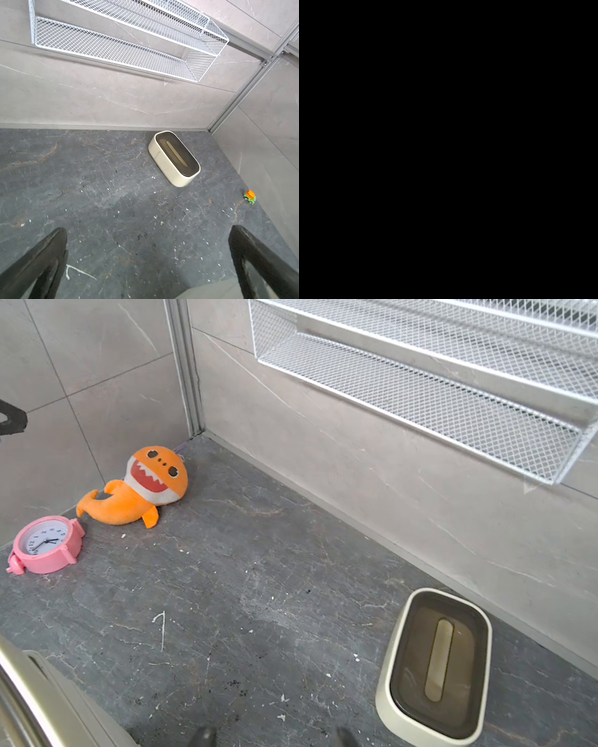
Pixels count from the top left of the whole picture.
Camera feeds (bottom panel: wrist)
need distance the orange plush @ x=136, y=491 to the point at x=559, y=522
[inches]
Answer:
27.5 inches
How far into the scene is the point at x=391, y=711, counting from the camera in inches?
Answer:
17.0 inches
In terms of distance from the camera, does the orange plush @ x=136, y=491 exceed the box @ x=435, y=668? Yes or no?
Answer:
yes
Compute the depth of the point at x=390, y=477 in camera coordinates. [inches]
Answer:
25.3 inches
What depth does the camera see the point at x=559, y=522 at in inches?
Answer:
19.6 inches
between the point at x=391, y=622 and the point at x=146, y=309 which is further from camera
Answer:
the point at x=146, y=309
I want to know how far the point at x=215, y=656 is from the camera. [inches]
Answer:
20.7 inches
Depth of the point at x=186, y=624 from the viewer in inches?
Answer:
21.9 inches
